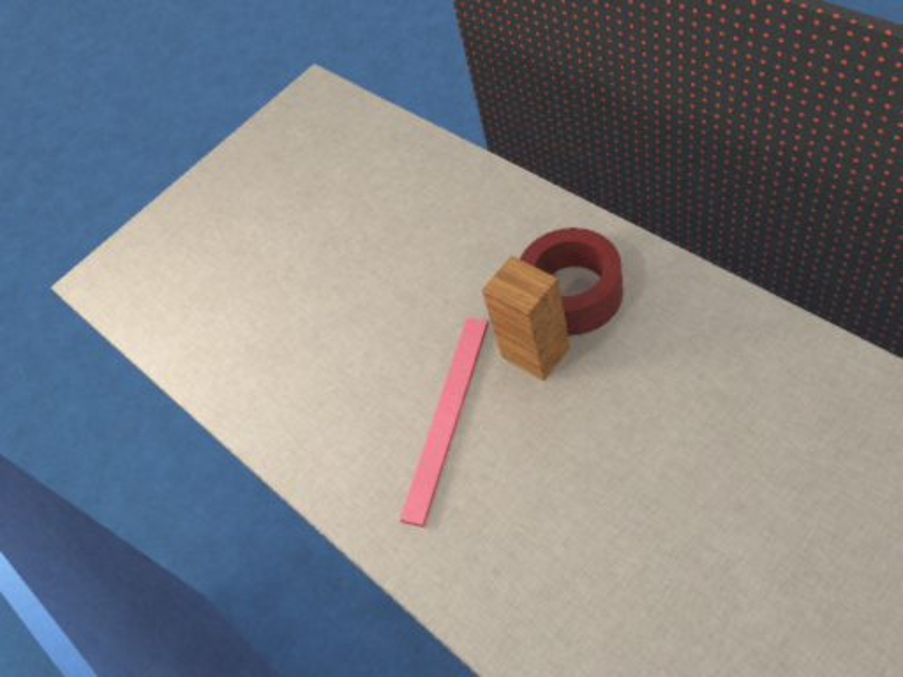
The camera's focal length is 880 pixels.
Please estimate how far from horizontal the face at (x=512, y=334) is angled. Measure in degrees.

90

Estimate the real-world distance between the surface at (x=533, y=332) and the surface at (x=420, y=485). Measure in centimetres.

19.7

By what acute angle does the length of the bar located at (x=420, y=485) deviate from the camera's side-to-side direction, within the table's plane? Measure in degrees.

73

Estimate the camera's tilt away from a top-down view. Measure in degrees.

35

